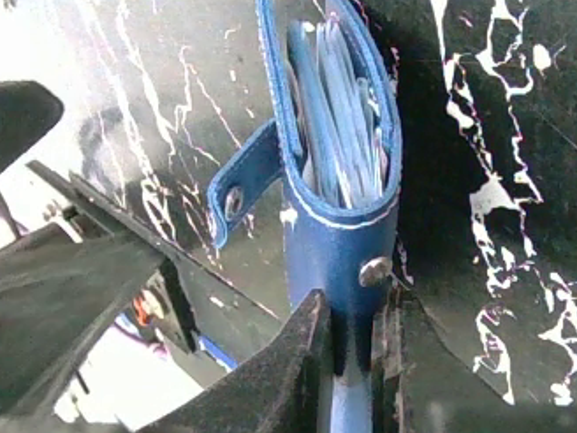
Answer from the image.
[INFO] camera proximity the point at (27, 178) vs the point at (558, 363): the point at (558, 363)
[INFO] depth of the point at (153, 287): 41 cm
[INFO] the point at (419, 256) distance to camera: 19 cm
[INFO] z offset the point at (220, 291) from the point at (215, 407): 26 cm
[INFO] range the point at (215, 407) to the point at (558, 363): 11 cm
